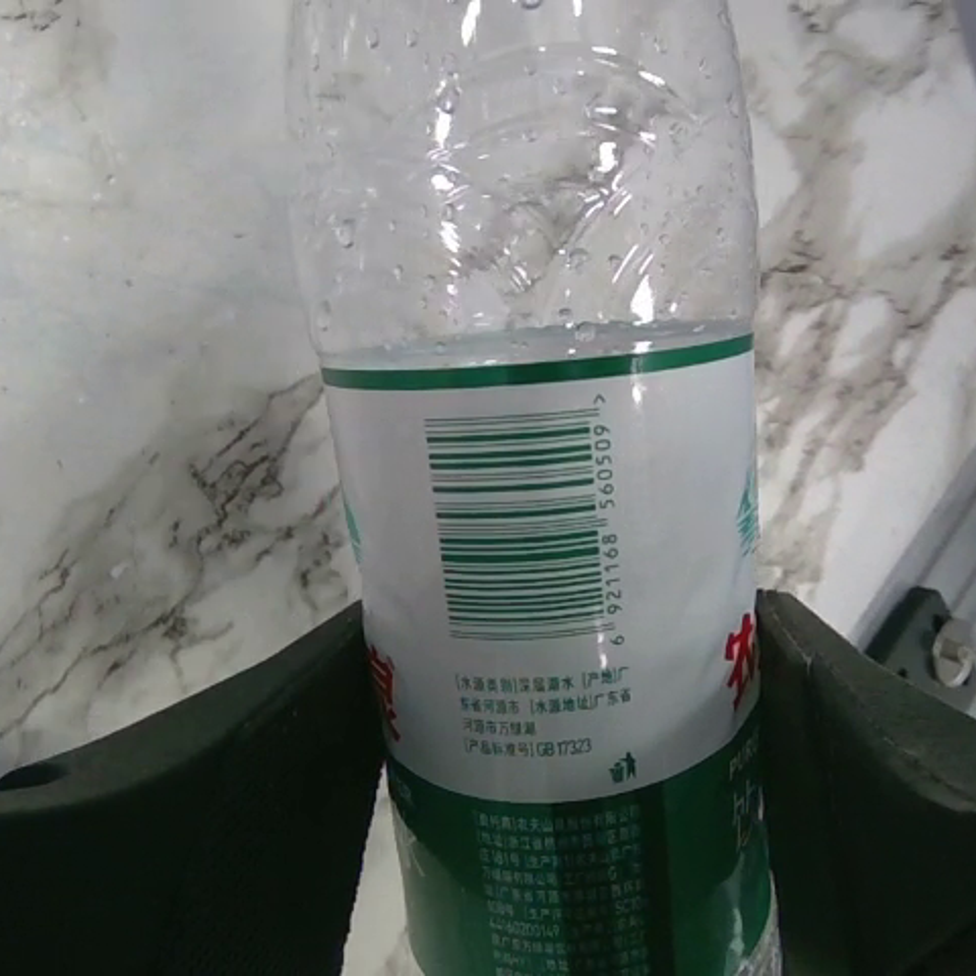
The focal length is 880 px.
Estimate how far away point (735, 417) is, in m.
0.11
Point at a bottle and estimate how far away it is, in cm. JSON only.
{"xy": [527, 208], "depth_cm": 9.9}
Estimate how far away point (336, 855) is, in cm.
11.0
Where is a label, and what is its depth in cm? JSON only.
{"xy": [552, 478], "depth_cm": 10.1}
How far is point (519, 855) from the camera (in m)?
0.11
